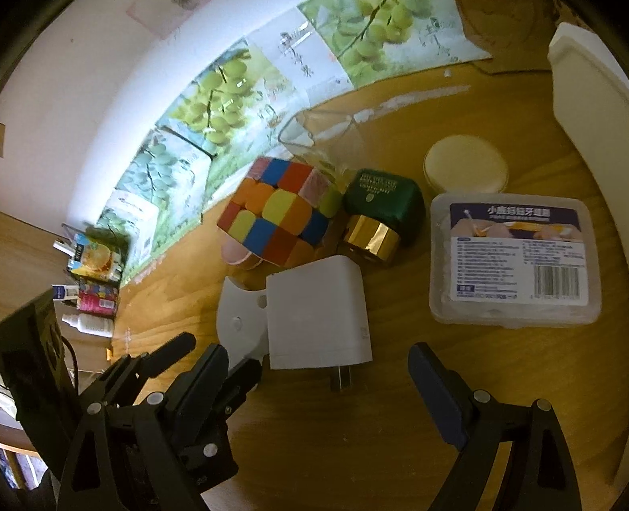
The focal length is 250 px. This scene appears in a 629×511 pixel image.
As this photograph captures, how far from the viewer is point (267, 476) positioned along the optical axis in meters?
0.13

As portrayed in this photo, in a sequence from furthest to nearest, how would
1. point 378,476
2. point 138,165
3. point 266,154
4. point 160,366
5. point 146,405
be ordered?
point 138,165, point 266,154, point 160,366, point 378,476, point 146,405

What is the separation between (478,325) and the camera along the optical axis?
0.10 metres

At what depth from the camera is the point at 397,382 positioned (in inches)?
4.56

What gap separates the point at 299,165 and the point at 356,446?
16.4 cm

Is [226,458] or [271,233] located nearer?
[226,458]

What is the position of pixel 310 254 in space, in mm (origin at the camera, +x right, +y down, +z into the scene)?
(-3, -1, 144)

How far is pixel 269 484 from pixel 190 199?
1.109 feet

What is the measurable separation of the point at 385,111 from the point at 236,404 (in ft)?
0.78

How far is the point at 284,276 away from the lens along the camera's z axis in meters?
0.14

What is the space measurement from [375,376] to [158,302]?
0.29m

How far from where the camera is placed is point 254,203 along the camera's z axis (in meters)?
0.14

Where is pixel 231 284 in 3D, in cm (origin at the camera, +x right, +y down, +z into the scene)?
(-6.3, 2.1, 17.8)

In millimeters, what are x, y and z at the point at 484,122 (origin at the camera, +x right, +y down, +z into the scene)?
(124, -103, 131)

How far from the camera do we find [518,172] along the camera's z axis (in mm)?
111

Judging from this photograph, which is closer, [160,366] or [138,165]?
[160,366]

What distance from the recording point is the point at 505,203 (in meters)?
0.09

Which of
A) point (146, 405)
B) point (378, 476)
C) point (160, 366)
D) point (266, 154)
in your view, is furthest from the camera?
point (266, 154)

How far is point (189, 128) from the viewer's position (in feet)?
0.85

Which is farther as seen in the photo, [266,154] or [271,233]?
[266,154]

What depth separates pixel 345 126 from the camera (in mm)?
197

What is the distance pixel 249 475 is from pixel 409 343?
0.566ft

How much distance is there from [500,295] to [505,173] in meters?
0.08
